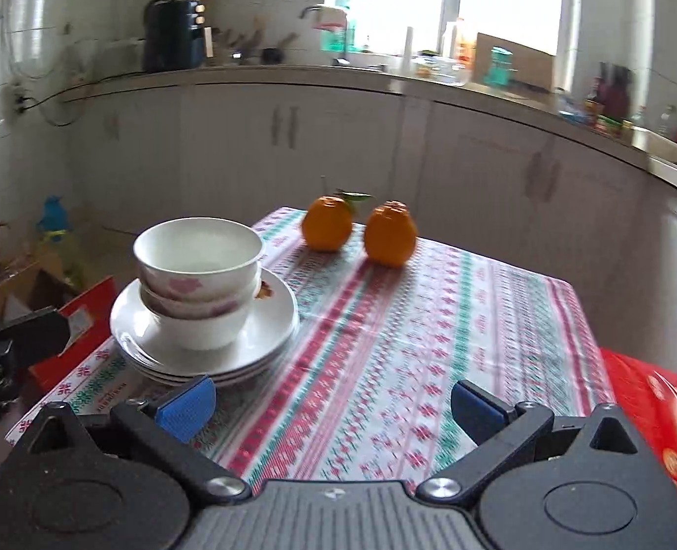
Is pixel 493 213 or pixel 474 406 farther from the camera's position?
pixel 493 213

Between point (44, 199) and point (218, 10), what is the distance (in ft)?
4.12

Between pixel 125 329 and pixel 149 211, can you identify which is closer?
pixel 125 329

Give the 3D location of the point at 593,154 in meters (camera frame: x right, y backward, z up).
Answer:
(0.783, -0.889, 0.385)

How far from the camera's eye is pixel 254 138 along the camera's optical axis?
118.6 cm

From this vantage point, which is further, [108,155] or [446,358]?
[108,155]

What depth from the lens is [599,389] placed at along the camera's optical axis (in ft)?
1.14

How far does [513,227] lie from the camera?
3.554 ft

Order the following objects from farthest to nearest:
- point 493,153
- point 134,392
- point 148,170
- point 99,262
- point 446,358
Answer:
point 99,262, point 148,170, point 493,153, point 446,358, point 134,392

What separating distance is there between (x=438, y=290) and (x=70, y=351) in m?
0.83

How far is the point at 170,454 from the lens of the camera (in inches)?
2.56

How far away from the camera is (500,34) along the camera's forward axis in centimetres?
124.8

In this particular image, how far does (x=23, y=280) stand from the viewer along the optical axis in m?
0.77

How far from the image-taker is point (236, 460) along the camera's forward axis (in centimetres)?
24.7

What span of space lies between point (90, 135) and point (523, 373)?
73.04 inches

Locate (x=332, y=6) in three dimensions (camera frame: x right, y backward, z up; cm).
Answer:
(-2.1, -116.8, 106.9)

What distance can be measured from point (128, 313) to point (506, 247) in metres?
1.11

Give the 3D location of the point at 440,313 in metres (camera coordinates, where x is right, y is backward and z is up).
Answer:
(0.128, -0.450, -0.048)

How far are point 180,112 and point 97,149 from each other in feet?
1.81

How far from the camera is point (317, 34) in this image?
4.538 ft

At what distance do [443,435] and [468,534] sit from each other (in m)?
0.28

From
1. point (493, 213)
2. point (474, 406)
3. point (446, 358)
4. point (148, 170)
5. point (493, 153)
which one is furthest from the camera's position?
point (148, 170)

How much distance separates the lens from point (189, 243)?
0.33 meters
